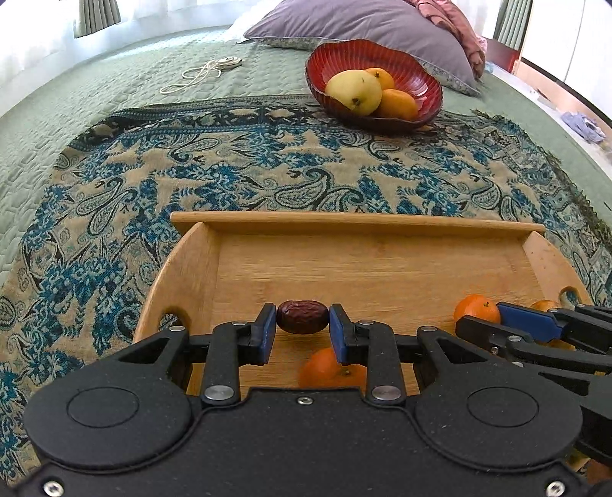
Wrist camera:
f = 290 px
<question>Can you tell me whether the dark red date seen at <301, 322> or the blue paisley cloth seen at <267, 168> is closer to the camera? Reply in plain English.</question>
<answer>The dark red date is the nearer one.</answer>
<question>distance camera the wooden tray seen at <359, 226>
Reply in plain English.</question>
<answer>Around 22.0 cm.</answer>
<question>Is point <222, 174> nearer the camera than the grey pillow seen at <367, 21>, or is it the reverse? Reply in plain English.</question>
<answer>Point <222, 174> is closest.</answer>
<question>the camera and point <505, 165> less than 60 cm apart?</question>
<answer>yep</answer>
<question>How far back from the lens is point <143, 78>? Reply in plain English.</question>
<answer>Its depth is about 53.7 cm.</answer>
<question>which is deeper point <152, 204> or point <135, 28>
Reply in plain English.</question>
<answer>The farther one is point <135, 28>.</answer>
